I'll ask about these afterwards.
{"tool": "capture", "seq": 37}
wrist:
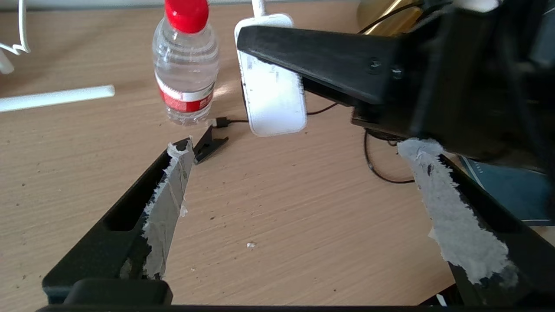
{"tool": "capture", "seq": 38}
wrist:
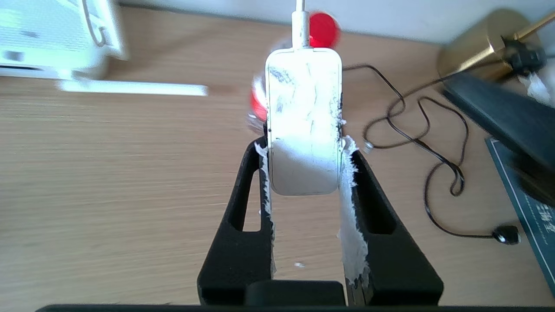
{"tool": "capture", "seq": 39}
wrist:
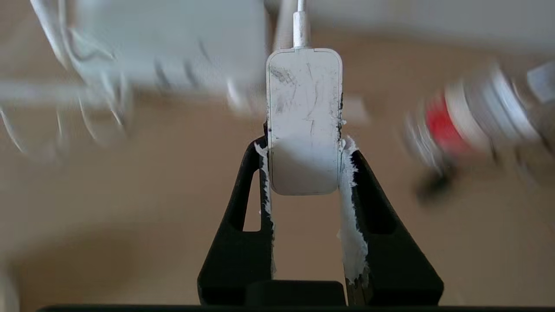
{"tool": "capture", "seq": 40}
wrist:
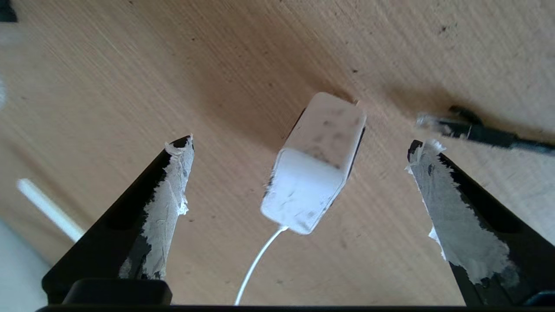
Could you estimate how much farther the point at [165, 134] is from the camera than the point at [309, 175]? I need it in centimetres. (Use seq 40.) 9.6 centimetres
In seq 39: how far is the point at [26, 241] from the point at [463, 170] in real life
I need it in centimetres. 55.4 centimetres
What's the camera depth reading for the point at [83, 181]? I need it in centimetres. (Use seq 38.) 37.4 centimetres
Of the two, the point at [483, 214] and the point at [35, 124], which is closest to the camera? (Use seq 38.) the point at [35, 124]
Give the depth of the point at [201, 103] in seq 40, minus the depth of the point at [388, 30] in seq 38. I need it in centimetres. -36.8 centimetres
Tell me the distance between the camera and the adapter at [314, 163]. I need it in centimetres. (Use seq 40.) 11.4 centimetres
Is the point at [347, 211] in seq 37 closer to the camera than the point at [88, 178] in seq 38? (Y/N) N
